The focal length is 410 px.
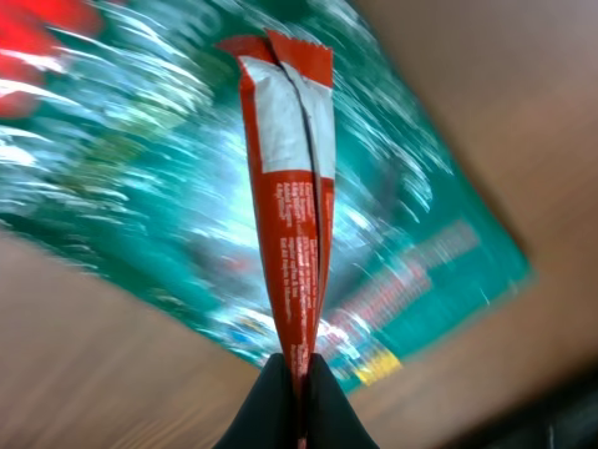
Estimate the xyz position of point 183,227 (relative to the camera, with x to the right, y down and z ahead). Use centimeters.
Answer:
(-4.2, 0.1, 14.8)

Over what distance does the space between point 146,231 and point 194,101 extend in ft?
0.171

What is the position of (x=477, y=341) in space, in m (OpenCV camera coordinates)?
(0.109, 0.071, 0.246)

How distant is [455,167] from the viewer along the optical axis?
0.532ft

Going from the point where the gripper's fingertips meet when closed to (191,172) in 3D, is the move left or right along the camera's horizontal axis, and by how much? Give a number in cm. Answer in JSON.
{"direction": "left", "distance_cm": 3.6}

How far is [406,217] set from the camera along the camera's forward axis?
6.41 inches

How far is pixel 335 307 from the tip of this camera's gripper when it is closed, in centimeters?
8.8

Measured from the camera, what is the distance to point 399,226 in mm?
164

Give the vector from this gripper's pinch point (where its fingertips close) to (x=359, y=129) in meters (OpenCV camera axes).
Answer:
(0.022, -0.068, 0.045)

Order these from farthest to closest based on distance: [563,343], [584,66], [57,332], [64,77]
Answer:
[563,343] > [57,332] > [584,66] > [64,77]

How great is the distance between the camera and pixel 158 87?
0.123 m

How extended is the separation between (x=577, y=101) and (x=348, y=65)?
0.100 m

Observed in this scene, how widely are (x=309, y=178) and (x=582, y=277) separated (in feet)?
0.729

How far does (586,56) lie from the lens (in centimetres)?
15.0

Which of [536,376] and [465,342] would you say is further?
[536,376]

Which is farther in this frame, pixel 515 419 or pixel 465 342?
pixel 515 419

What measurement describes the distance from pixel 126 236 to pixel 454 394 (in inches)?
9.65

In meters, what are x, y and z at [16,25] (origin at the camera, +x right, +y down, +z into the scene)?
(-0.077, -0.054, 0.109)

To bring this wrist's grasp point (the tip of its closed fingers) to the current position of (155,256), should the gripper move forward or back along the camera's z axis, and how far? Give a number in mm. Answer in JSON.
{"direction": "forward", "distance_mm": 60}

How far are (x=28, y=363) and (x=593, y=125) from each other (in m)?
0.277

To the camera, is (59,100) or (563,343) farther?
(563,343)

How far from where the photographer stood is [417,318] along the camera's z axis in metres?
0.196

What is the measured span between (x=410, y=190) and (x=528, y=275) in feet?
0.344

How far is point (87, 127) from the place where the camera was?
0.414ft

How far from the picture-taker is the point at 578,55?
149 mm

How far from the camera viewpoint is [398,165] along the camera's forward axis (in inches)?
5.92

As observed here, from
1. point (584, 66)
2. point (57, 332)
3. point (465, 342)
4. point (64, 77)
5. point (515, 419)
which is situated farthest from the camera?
point (515, 419)
